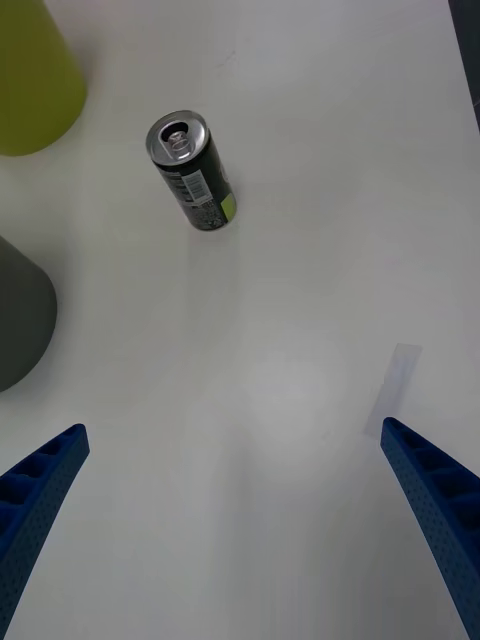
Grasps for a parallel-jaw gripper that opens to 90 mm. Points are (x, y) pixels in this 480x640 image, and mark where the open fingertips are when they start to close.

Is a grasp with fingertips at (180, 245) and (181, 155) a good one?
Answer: No

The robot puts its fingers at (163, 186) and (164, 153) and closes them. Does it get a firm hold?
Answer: No

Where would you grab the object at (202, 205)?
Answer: [[151, 182], [227, 142]]

